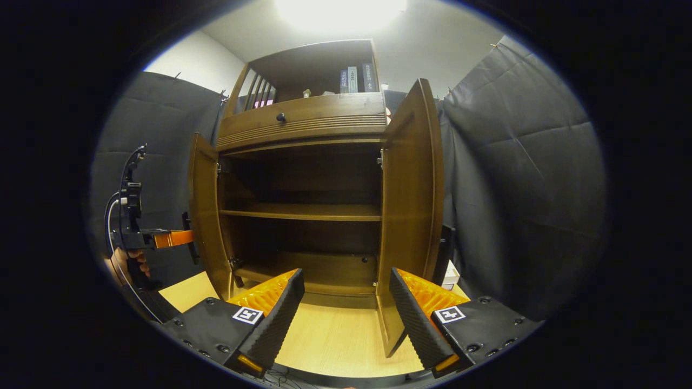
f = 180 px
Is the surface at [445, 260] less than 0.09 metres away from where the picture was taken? No.
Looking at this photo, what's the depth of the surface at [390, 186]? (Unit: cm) 34.4 centimetres.
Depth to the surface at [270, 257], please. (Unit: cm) 66.1 centimetres.
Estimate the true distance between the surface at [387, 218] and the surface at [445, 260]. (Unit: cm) 21.1 centimetres.
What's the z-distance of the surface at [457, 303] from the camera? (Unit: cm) 7.2 centimetres.
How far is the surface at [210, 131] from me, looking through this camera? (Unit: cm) 96.0 centimetres.
